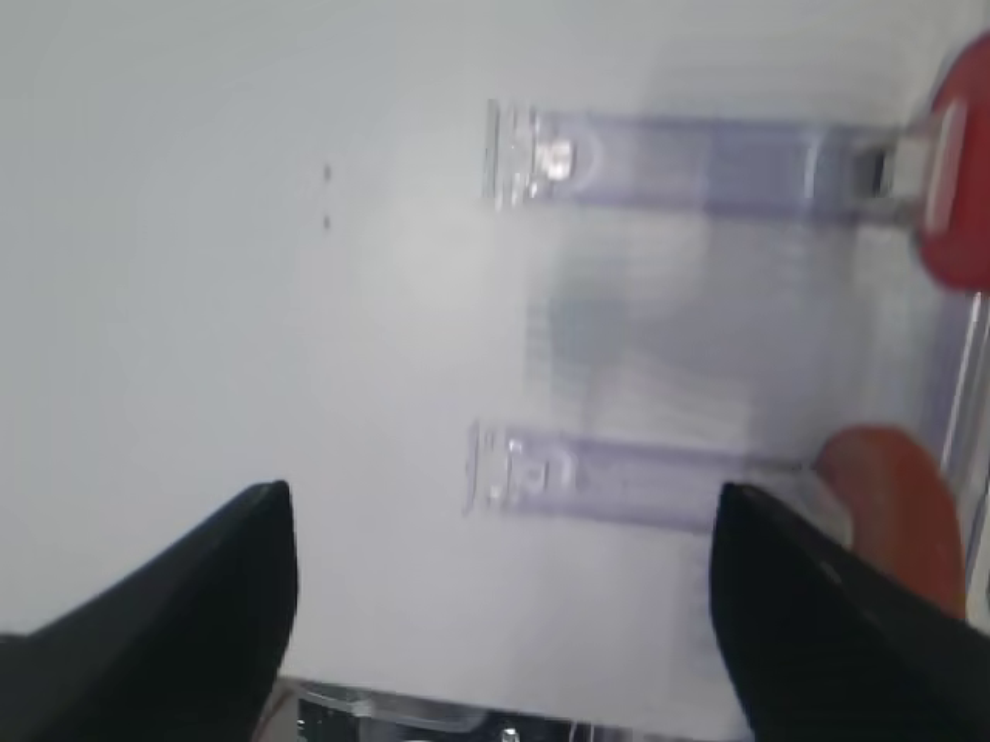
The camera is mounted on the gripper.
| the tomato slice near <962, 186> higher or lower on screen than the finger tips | higher |
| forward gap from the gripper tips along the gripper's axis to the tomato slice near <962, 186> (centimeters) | 11 |
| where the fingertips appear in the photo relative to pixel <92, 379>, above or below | below |
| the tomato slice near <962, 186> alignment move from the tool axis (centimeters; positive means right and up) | (13, 3) |
